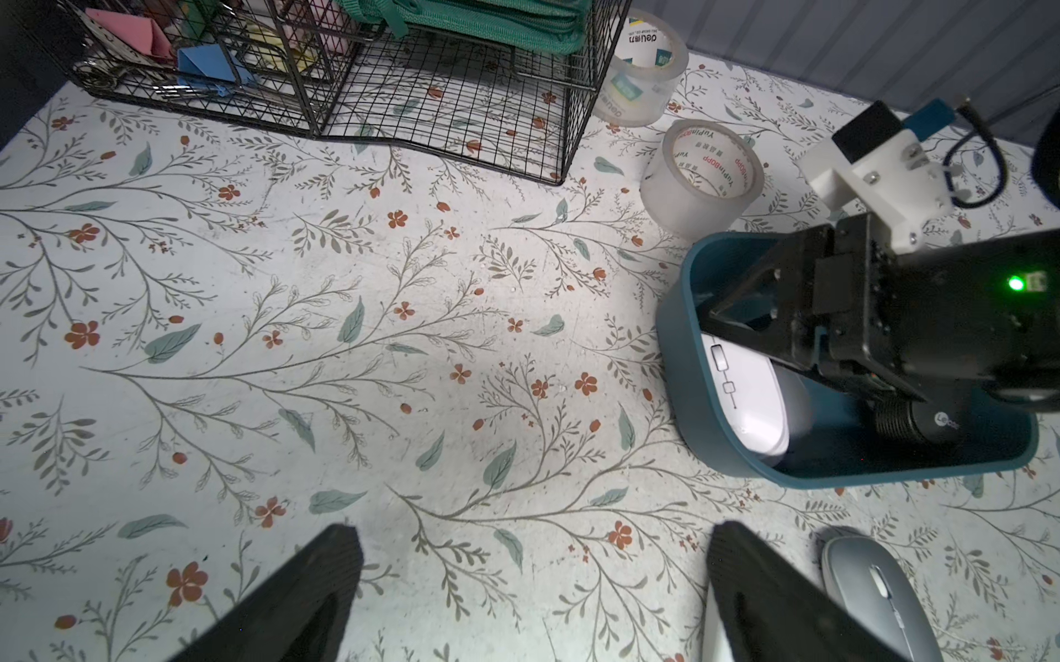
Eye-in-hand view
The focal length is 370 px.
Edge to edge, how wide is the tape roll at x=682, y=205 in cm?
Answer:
8.9 centimetres
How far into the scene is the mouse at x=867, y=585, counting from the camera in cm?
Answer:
23.4 centimetres
